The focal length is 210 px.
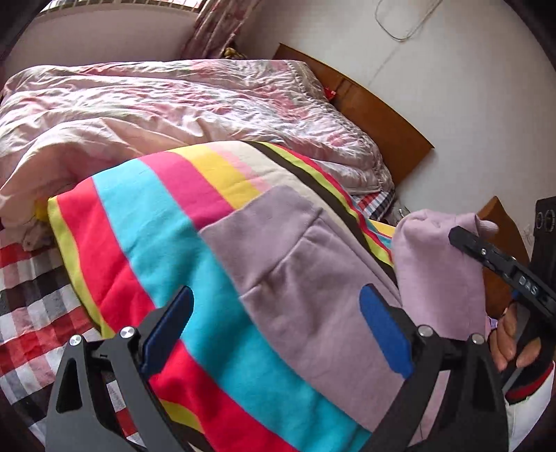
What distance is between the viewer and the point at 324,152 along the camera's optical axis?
2.746 feet

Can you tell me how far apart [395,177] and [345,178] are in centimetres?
77.0

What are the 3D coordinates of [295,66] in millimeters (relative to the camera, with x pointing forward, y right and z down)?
(1191, 135, -1146)

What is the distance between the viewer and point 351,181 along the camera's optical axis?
35.64 inches

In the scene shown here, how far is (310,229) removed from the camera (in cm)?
22.0

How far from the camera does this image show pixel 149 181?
184 mm

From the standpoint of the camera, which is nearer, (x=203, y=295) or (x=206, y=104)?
(x=203, y=295)

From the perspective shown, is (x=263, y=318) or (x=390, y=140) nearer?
(x=263, y=318)

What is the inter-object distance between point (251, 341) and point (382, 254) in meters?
0.254

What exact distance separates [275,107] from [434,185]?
4.032ft

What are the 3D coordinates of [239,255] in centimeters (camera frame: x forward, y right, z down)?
(17.2, -3.0, 2.1)

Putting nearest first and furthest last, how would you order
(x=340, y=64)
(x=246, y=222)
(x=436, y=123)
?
(x=246, y=222) < (x=436, y=123) < (x=340, y=64)

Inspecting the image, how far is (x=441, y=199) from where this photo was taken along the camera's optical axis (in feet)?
4.024

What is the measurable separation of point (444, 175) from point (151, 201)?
5.523 feet

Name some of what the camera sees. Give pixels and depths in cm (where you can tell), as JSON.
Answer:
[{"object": "striped blanket", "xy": [152, 223], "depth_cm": 16.0}, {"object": "wooden headboard", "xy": [375, 118], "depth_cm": 126.1}, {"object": "checked sheet", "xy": [27, 296]}, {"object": "crumpled pink quilt", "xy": [173, 111], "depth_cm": 43.2}]

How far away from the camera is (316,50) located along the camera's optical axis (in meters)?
1.268

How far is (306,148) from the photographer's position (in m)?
0.764

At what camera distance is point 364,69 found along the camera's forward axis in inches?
45.97
